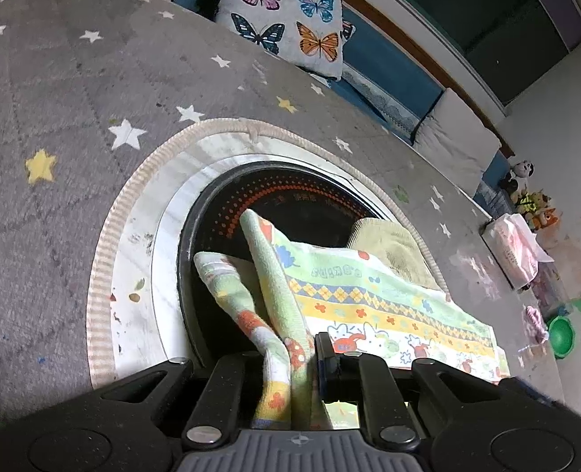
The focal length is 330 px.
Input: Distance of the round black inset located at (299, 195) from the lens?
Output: Approximately 10.3 in
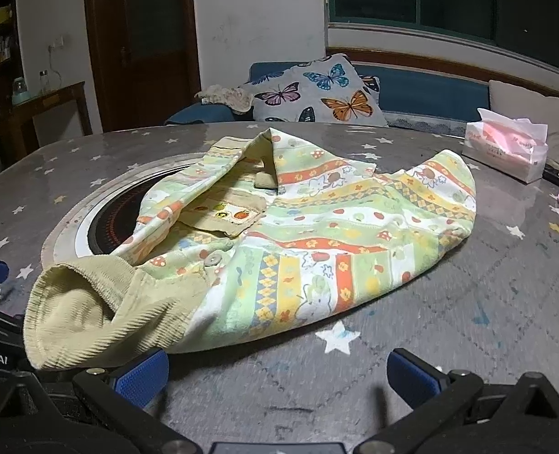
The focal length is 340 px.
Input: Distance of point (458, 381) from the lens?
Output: Approximately 3.0 in
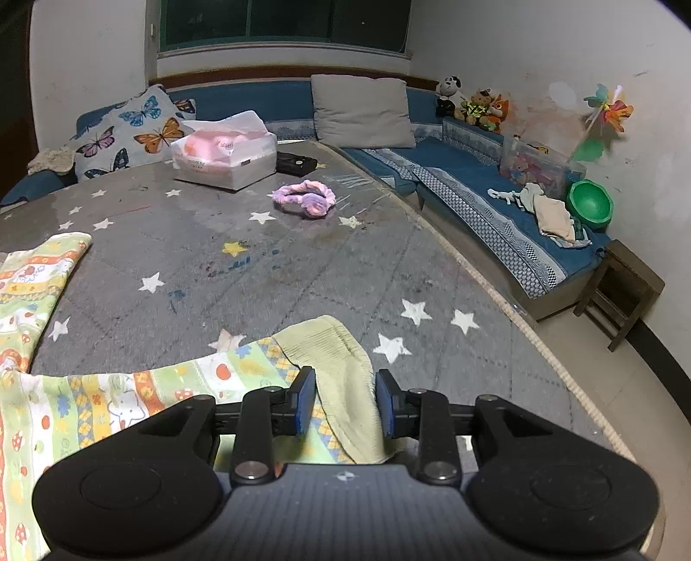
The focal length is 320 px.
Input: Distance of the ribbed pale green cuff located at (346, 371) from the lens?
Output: Approximately 6.9 in
